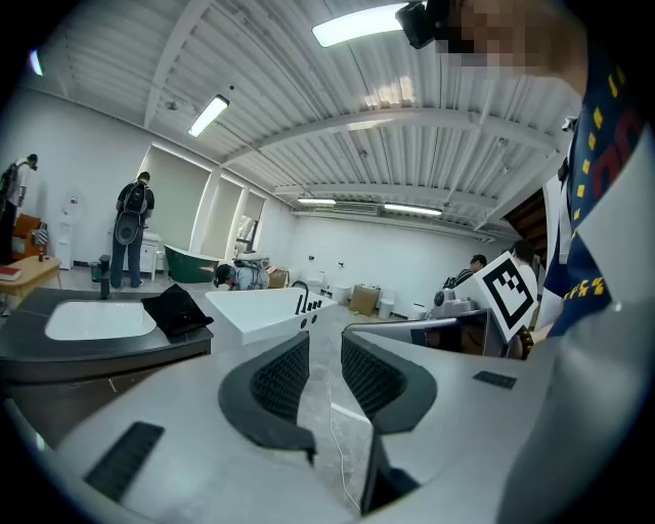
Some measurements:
Give the depth of pixel column 334, row 363 relative to the camera.

In this image, the depth of pixel column 334, row 363 is roughly 1.60 m.

Determine whether pixel column 307, row 182 is positioned at a distance of less than 5 m from the camera. Write 1 for yes and 0 for no.

1

How far away does pixel column 364, row 303 sit from the point where this was shot?

From the lens, pixel column 364, row 303 is about 3.81 m away.

I need the actual distance from pixel column 379, row 245 to pixel column 302, row 148, not the on-screen one.

The real-world distance between pixel column 379, row 245 and pixel column 302, row 148 is approximately 3.26 m.

